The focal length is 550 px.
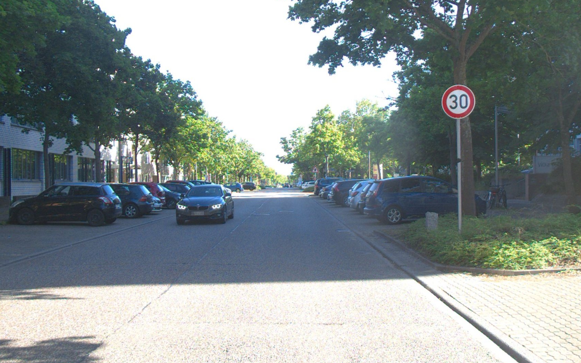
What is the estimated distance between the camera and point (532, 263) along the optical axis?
8.77m

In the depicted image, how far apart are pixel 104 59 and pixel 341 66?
36.4ft

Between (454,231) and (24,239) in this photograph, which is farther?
(24,239)

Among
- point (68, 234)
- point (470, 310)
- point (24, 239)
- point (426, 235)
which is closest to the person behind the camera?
point (470, 310)

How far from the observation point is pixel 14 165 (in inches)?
1465

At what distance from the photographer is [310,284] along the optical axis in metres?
8.31

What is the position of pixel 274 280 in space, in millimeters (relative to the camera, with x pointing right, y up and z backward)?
(-242, -1463, -8597)

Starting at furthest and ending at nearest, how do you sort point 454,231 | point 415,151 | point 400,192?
point 415,151, point 400,192, point 454,231

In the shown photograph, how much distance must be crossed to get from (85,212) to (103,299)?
43.4ft

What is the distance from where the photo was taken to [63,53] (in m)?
22.8

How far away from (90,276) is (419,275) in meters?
5.37

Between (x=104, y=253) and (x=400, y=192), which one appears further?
(x=400, y=192)

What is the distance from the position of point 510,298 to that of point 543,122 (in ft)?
61.1

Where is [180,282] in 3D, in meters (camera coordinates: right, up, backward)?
(-1.68, -1.46, -8.46)

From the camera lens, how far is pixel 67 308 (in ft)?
22.3

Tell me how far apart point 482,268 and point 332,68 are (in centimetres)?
1008

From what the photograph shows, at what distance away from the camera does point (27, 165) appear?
128ft

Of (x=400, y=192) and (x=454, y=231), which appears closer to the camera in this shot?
(x=454, y=231)

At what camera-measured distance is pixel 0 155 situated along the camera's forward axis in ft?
116

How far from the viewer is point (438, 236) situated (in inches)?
431

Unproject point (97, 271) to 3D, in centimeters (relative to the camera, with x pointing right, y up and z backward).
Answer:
(-336, -150, -966)

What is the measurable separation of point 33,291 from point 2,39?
29.5ft

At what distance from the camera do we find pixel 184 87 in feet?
169
